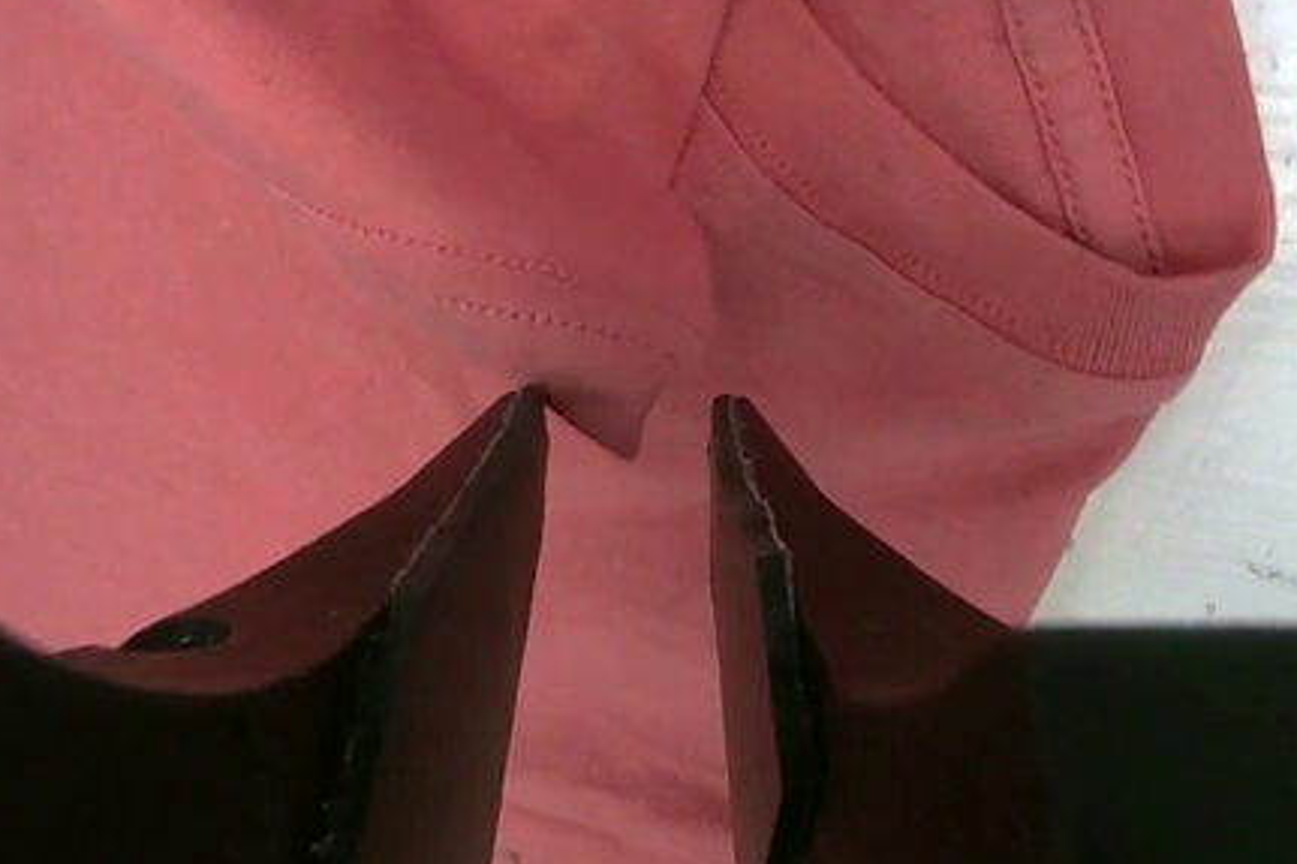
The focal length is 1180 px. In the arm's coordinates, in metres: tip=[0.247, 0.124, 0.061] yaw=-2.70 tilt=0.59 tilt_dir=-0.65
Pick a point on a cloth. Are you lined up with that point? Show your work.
Cloth: pixel (308, 1)
Going straight down, the gripper lands at: (650, 389)
Gap right in the image ≈ -0.049 m
Gap up in the image ≈ 0.049 m
Image right, in the arm's axes = (cos(yaw), sin(yaw)) = (cos(-2.70), sin(-2.70)) = (-0.904, -0.427)
Image up, in the arm's axes = (-sin(yaw), cos(yaw)) = (0.427, -0.904)
Move = gap right · image right + gap up · image up = -0.049 · (-0.904, -0.427) + 0.049 · (0.427, -0.904) = (0.065, -0.023) m
Goal = tip + move = (0.247, 0.124) + (0.065, -0.023) = (0.312, 0.101) m
Distance to move = √(0.065² + (-0.023)²) = 0.069 m
Lined up (within 0.02 m)? 0.069 ≥ 0.02, so no
